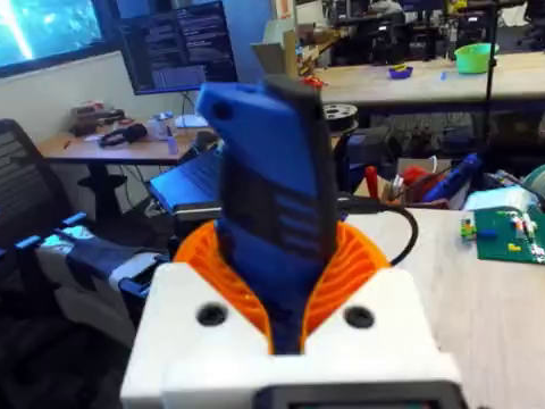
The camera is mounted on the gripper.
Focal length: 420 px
In this picture, how far from the camera is the point at (23,386)?
a: 1.7 m
b: 3.4 m
Answer: a
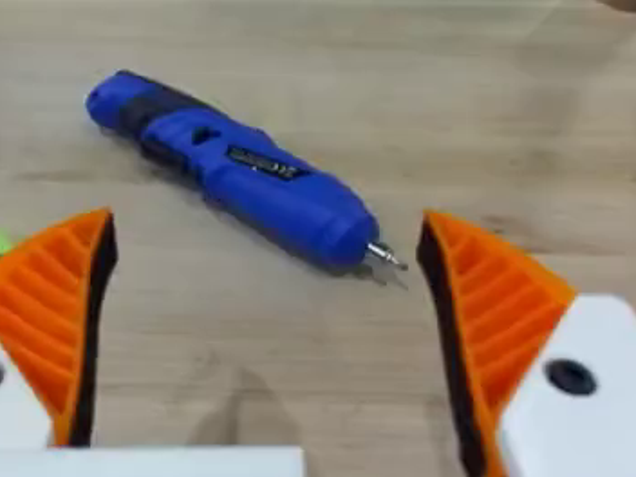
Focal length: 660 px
In this picture, how far from the camera is the point at (626,141)?
a: 0.2 m
b: 0.3 m
Answer: b
